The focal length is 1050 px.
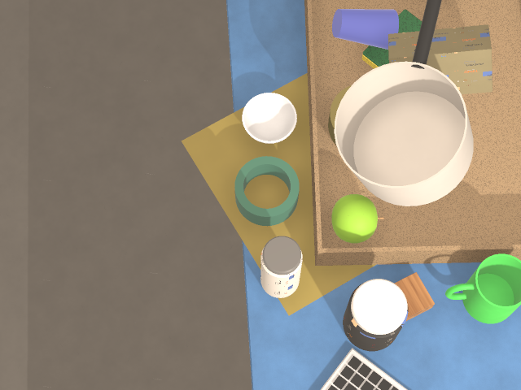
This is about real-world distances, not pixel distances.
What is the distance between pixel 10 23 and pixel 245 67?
97.4 cm

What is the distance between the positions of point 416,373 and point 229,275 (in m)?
0.79

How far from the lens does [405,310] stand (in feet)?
5.03

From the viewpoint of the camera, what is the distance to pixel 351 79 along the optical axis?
1794mm

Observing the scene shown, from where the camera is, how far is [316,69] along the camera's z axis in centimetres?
180.0

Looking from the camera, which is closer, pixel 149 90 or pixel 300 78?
pixel 300 78

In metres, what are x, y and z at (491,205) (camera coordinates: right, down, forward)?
(0.378, 0.017, 1.719)

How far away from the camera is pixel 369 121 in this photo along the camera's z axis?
1.70 metres

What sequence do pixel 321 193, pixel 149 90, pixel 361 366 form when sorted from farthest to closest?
pixel 149 90 > pixel 321 193 > pixel 361 366

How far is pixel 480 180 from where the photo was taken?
1733 millimetres

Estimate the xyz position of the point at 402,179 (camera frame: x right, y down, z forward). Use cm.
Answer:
(22.4, -2.4, 165.8)

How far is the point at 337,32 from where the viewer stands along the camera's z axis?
1.73 metres

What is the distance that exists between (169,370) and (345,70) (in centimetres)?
83.8

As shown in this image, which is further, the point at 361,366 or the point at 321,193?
the point at 321,193

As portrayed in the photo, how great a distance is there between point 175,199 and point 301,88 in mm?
700

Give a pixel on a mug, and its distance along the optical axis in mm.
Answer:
(494, 287), 1673 mm

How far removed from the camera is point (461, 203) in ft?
5.64

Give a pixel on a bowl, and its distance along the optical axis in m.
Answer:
(269, 118), 1.768 m

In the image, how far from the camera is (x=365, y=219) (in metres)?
1.63
